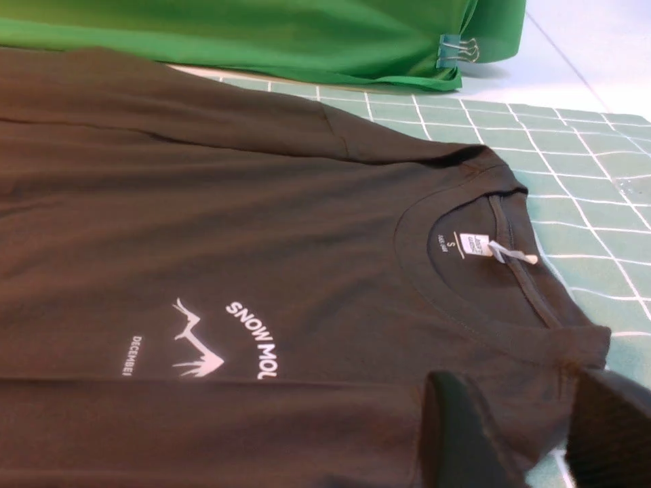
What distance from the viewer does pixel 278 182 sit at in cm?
46.3

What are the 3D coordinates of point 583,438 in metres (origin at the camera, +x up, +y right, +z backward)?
(-0.032, 0.043, -0.104)

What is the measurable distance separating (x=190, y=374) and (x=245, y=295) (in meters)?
0.066

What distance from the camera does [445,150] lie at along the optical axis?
0.519 metres

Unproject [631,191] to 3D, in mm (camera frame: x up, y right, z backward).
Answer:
(43, 254, -524)

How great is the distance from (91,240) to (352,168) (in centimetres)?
21.3

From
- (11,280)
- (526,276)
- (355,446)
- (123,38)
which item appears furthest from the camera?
(123,38)

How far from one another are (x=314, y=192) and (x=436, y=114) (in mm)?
215

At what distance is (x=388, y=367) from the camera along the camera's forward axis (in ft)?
1.060

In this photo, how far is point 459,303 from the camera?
373 mm

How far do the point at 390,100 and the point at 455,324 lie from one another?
0.335 metres

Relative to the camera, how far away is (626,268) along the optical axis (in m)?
0.430

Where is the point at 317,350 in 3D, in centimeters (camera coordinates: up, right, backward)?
(-5.7, -0.4, -32.6)

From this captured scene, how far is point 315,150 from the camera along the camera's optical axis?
0.509m

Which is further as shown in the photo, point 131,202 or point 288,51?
point 288,51

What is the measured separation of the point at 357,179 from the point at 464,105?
22.5 centimetres

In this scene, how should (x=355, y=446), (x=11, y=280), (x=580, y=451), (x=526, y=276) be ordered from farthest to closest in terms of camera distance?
(x=526, y=276)
(x=11, y=280)
(x=355, y=446)
(x=580, y=451)

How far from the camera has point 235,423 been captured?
0.282 metres

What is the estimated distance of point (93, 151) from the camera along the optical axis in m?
0.460

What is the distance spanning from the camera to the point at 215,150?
0.495m

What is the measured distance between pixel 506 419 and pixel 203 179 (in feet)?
0.880

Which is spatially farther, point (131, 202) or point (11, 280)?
point (131, 202)

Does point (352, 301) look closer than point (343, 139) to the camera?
Yes
